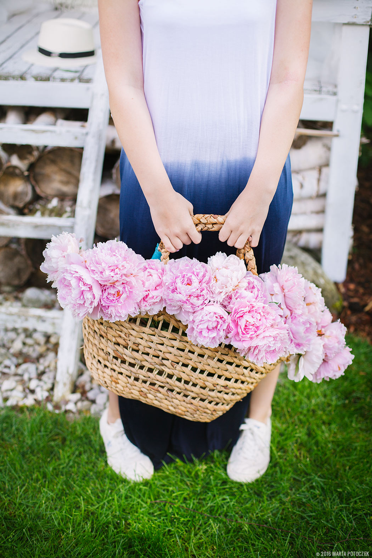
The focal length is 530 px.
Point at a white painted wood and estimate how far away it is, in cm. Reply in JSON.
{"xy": [83, 225], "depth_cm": 150.1}
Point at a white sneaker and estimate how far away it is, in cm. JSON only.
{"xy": [124, 451], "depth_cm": 130.8}
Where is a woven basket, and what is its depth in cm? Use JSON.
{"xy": [171, 359], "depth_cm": 104.8}
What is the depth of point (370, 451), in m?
1.40
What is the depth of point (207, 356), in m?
1.04
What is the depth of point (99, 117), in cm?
152.9
